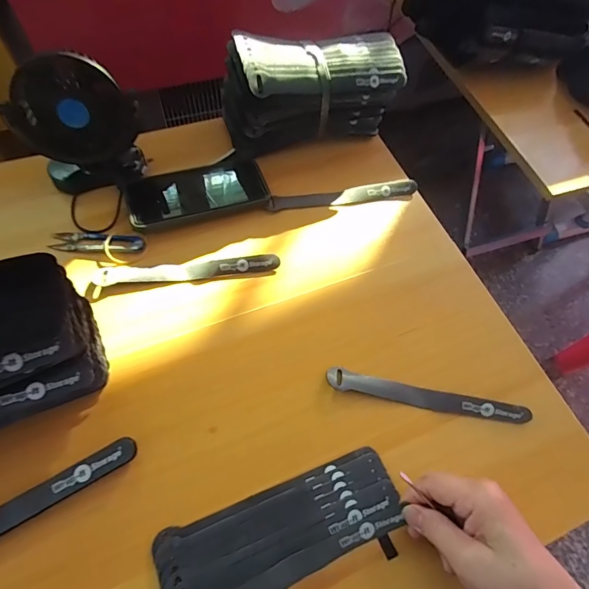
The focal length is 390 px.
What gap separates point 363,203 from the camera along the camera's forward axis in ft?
1.622

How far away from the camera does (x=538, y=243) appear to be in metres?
1.143

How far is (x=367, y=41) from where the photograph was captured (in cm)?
49.1

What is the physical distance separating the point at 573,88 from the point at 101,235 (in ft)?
2.731

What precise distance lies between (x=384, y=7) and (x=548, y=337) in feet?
2.992

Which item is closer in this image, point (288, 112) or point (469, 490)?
point (469, 490)

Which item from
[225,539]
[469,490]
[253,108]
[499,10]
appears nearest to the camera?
[469,490]

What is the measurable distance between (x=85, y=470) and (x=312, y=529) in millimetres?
194

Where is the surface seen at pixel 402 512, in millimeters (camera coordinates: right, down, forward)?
(88, 178, 320)

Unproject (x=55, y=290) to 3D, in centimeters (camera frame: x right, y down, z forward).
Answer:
(-18.2, -0.3, 29.8)

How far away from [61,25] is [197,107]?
0.318 meters

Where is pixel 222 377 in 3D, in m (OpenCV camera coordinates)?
(-0.070, 0.080, 0.378)

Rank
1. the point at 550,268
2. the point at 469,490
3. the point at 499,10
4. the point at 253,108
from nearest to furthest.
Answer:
the point at 469,490
the point at 253,108
the point at 499,10
the point at 550,268

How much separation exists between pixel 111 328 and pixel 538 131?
877 millimetres

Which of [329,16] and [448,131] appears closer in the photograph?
[329,16]

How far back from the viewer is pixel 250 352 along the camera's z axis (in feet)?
1.274

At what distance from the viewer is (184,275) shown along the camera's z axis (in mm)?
425

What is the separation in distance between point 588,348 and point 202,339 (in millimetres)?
958

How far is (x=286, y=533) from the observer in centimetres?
32.9

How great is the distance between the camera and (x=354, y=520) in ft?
1.085

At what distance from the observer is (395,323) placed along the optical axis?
43.1 centimetres

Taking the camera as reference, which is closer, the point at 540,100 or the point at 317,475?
the point at 317,475

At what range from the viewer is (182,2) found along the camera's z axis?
2.495 feet
